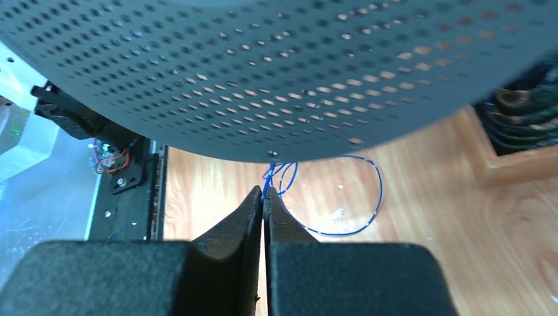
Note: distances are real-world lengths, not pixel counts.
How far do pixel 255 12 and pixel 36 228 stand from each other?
631 millimetres

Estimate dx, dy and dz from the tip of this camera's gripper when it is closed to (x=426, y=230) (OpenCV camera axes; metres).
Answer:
(0.131, 0.043, 0.086)

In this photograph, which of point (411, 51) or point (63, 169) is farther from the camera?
point (63, 169)

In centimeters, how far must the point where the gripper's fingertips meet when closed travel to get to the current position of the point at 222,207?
20.6

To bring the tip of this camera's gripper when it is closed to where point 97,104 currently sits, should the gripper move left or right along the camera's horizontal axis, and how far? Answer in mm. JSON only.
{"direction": "left", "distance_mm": 62}

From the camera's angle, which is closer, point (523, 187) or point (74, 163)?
point (523, 187)

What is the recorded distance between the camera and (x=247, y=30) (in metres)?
0.074

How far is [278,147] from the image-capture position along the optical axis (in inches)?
3.99

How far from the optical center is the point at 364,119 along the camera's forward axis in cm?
8.6

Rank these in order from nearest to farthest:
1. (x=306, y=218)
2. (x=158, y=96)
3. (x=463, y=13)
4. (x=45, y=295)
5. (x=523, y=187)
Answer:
(x=45, y=295), (x=463, y=13), (x=158, y=96), (x=523, y=187), (x=306, y=218)

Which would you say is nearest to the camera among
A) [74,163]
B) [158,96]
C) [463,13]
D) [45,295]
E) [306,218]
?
[45,295]

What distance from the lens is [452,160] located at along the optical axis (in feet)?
0.816

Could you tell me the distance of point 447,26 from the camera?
2.54 inches

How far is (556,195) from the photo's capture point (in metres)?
0.207

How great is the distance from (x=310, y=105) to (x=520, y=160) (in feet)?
0.598

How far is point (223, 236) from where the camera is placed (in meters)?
0.081

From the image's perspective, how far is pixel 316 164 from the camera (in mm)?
308

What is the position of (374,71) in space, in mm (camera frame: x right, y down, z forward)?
(26, -23, 75)

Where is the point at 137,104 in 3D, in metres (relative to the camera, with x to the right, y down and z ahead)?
(-0.049, -0.018, 0.100)

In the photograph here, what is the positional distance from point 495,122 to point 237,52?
0.680 ft

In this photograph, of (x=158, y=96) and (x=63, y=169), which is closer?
(x=158, y=96)

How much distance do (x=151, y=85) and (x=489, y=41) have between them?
9.5cm

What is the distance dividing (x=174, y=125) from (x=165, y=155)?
14.01 inches

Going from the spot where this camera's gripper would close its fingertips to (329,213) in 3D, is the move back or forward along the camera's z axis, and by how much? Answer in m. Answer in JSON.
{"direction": "forward", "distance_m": 0.129}

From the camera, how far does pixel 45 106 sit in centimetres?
35.1

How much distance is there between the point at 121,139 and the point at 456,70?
476 millimetres

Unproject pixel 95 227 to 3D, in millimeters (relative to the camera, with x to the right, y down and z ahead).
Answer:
(-275, 108, 427)
